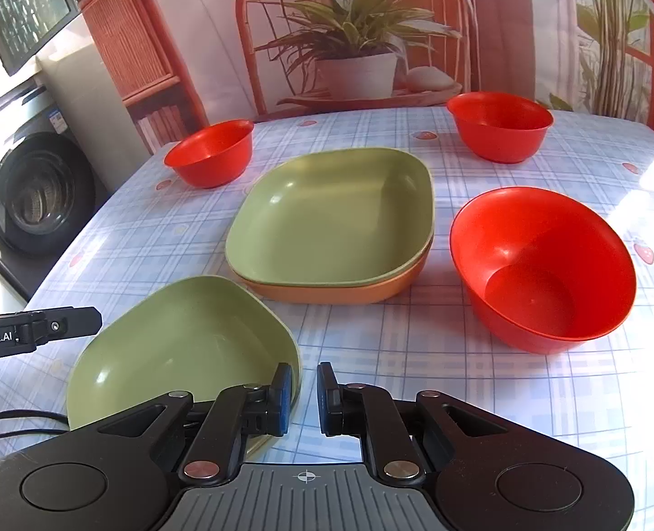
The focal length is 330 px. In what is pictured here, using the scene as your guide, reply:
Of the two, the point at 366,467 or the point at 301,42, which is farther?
the point at 301,42

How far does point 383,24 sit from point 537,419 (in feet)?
1.932

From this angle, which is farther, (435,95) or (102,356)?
(435,95)

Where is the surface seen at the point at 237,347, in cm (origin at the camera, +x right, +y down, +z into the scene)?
(-5.4, 4.9, 19.7)

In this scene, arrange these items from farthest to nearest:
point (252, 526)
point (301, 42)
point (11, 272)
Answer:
point (11, 272) > point (301, 42) > point (252, 526)

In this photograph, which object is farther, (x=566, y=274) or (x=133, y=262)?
(x=133, y=262)

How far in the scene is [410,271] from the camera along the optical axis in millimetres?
198

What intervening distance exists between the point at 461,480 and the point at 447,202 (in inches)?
10.48

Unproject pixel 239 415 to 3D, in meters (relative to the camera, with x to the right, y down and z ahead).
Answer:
(-0.021, 0.036, 0.074)

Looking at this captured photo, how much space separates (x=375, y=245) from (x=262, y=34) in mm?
501

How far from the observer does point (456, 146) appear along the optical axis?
13.82 inches

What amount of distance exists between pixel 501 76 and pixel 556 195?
462 mm

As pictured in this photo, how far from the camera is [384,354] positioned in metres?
0.197

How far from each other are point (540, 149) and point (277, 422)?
1.310 feet

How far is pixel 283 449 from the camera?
0.546 feet

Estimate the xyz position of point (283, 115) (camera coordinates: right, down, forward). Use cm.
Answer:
(-8.3, -30.4, 63.5)

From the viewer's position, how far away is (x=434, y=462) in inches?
2.55

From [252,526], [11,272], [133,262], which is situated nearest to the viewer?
[252,526]

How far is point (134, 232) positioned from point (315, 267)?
25.7cm

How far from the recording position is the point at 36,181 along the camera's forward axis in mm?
961

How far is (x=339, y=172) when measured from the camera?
29.6 cm

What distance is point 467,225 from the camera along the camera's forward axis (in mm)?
198

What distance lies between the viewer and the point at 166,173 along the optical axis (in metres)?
0.478
